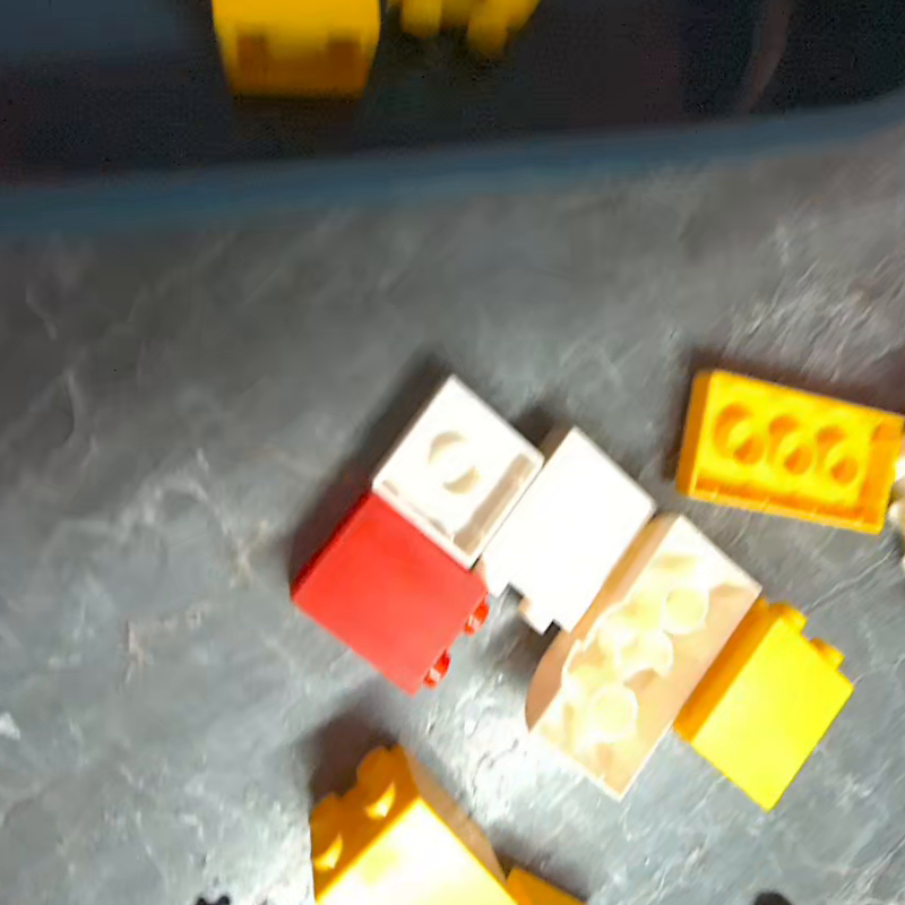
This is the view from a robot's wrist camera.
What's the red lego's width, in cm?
Approximately 3.9 cm
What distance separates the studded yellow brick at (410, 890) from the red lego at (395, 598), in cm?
Approximately 6.4 cm
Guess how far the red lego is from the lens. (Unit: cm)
Approximately 18.7 cm
